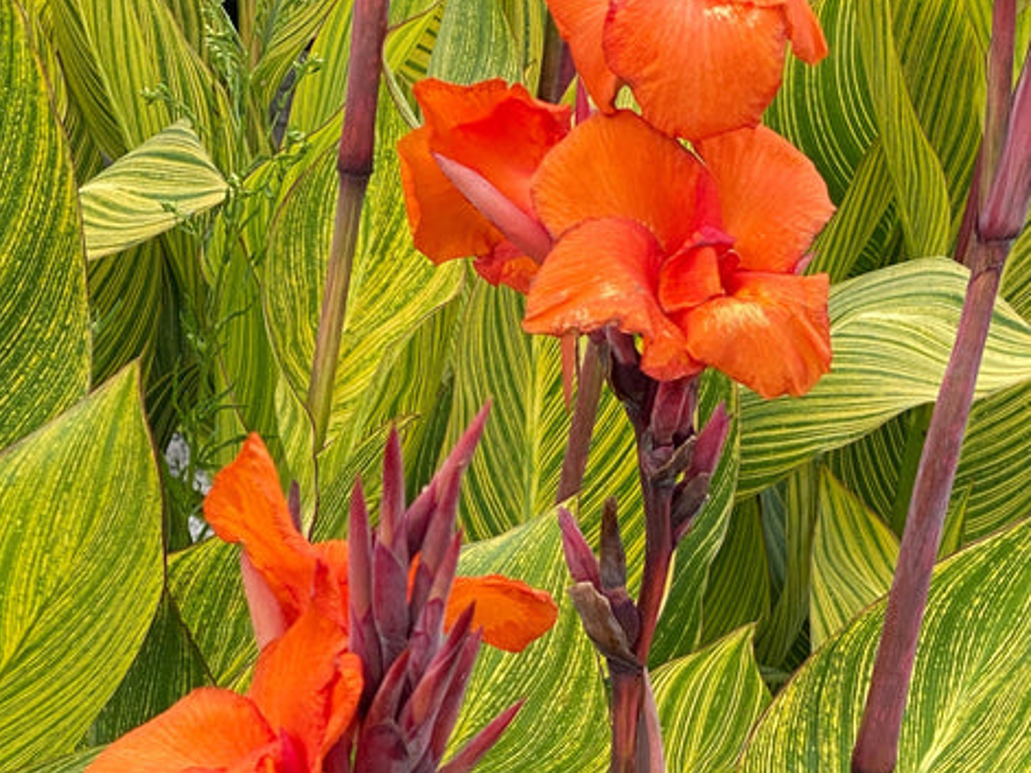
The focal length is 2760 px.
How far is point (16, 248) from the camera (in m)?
1.573
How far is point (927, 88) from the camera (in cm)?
189.7
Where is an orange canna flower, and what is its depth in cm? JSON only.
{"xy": [305, 563], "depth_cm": 103.4}
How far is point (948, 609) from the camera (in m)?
1.447
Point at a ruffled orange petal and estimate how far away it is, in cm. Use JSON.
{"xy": [176, 745], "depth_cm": 101.1}
